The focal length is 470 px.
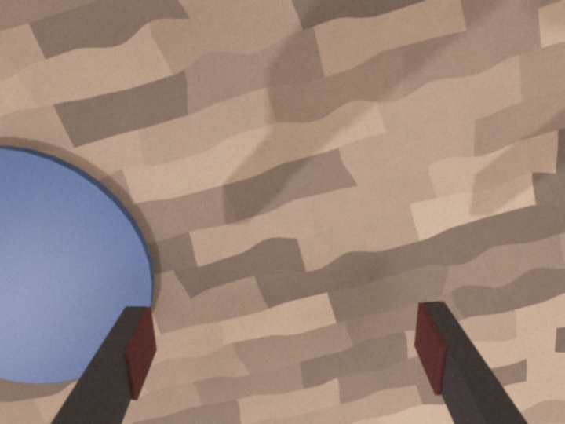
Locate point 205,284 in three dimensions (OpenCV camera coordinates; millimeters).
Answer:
(-26, 25, 161)

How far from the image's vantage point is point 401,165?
5.78 inches

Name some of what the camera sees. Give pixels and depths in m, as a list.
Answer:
- coaster (62, 266): 0.153 m

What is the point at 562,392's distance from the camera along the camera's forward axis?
182 mm

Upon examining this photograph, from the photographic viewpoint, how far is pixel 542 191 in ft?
0.496

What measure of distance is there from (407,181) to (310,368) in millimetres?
78

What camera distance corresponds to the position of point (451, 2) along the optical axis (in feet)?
0.426

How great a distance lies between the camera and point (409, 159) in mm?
146

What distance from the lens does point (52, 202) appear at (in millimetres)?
144

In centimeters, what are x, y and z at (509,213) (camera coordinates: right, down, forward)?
(7.4, 0.0, 15.4)

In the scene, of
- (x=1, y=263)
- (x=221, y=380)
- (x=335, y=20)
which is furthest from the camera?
(x=221, y=380)

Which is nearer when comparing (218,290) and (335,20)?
(335,20)

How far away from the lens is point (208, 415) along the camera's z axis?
182mm

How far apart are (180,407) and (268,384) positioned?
0.035 metres

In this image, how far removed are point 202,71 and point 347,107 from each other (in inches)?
1.71

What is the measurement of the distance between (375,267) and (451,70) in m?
0.067

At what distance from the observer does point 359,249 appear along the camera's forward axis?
0.516 ft

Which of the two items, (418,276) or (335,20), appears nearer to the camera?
(335,20)
